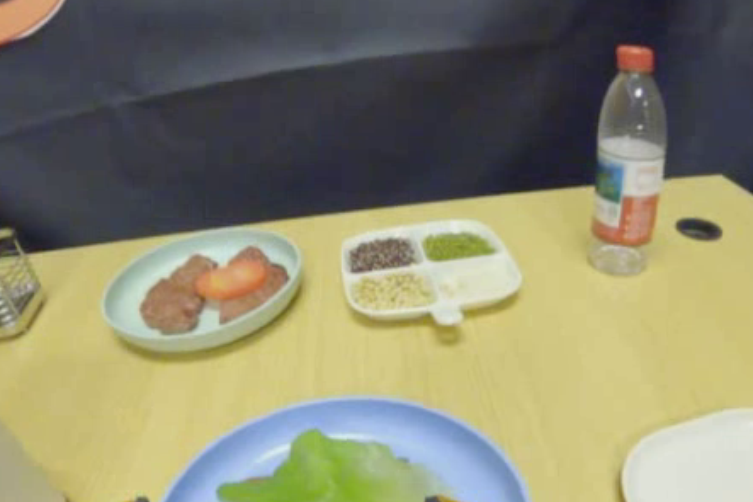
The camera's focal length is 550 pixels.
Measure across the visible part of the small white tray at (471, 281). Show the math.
Real size ≈ 17.0 cm
Edge pixels: (342, 286), (516, 264)
Apparent size = √((516 − 342)² + (286 − 264)²) = 175 px
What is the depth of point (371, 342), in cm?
45.0
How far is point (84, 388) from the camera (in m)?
0.445
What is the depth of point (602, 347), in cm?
38.3
